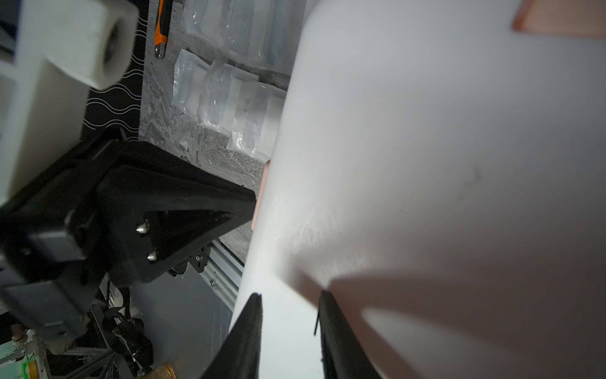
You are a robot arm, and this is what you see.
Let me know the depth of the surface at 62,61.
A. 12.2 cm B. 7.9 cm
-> B
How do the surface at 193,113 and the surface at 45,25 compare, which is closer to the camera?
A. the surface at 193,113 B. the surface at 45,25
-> B
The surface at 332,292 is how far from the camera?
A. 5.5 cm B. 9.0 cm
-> B
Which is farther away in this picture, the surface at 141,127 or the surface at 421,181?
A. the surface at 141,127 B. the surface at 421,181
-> A
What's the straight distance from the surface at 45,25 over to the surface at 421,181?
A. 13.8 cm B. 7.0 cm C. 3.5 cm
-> A
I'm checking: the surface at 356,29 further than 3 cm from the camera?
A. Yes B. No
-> A
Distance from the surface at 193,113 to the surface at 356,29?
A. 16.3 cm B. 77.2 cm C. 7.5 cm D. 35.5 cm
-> D
